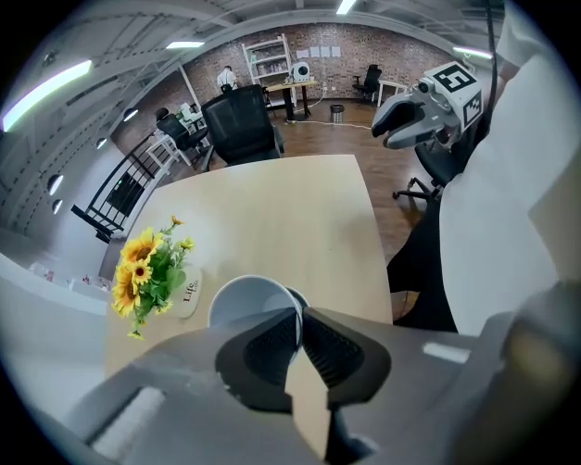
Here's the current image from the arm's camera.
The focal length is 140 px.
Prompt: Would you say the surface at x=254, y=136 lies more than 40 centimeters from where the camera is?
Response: Yep

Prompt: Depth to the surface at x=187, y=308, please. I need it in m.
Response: It's about 0.228 meters away.

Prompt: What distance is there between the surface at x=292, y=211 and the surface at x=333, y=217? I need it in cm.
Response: I'd say 9.9 centimeters.

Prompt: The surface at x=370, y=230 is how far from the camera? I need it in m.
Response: Close to 0.283 meters.

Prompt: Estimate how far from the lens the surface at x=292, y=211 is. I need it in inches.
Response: Somewhere near 13.4 inches.

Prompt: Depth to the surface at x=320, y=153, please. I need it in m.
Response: 1.680 meters, roughly.

